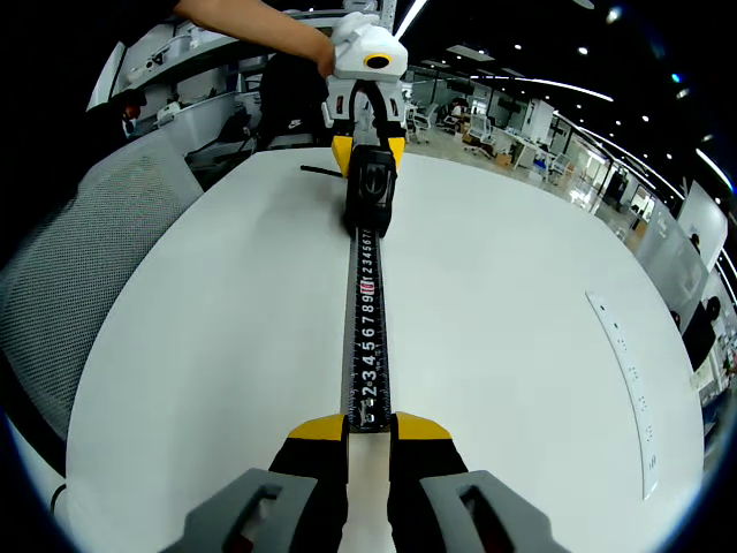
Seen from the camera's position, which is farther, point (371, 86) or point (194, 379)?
point (371, 86)

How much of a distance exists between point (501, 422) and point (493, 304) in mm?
105

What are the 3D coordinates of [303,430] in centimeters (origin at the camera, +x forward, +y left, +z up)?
(8.5, 2.7, -5.4)

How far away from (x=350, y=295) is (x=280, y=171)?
1.071 feet

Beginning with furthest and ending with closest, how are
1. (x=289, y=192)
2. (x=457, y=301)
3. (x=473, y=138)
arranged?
(x=473, y=138)
(x=289, y=192)
(x=457, y=301)

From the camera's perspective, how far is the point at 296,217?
10.45 inches

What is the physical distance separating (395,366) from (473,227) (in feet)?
0.747

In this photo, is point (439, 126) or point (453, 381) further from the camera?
point (439, 126)

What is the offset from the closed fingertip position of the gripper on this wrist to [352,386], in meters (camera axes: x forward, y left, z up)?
(0.004, 0.014, 0.011)

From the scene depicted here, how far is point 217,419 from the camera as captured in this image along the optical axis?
0.371 feet

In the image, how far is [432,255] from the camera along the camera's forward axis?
0.782 feet

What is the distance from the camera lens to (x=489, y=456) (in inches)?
4.42

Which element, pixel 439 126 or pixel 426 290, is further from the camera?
pixel 439 126

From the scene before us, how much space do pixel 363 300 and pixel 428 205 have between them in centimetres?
21.1

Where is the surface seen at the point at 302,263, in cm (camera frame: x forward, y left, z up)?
(21.1, 6.1, 2.8)

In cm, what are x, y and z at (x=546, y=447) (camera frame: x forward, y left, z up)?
(11.1, -12.2, -10.6)

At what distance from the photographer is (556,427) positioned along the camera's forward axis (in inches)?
4.72

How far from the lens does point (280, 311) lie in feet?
0.569

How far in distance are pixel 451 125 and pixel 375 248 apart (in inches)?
217.48

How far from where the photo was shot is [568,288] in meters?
0.232

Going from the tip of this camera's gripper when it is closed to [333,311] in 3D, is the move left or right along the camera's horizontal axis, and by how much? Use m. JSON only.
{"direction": "left", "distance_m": 0.031}

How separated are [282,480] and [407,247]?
227 mm

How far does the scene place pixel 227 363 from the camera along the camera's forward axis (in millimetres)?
140

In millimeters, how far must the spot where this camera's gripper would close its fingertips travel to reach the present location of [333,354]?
47

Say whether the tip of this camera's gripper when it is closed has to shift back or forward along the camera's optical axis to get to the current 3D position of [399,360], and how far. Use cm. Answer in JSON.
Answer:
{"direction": "forward", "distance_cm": 3.1}

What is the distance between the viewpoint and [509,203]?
1.268 feet

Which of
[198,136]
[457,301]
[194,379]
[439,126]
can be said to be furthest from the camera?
[439,126]
